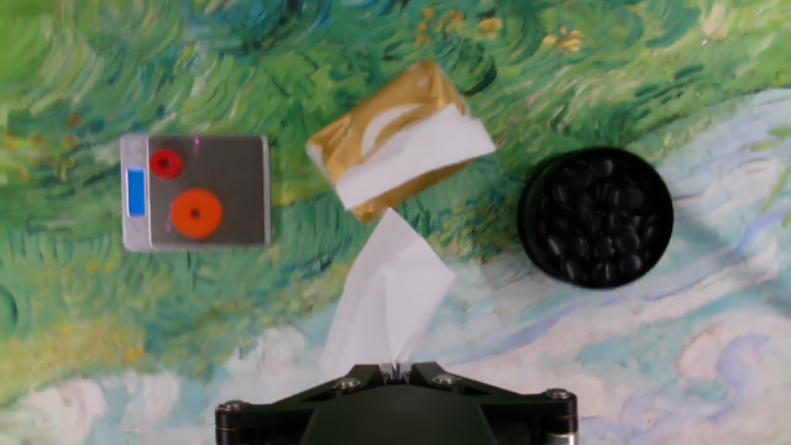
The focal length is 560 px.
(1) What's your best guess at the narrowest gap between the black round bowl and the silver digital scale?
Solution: approx. 230 millimetres
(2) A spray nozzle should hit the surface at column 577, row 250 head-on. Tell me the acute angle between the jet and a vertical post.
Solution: approx. 6°
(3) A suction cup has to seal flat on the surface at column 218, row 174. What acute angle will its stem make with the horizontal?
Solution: approx. 88°
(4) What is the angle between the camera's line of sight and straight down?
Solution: approx. 5°
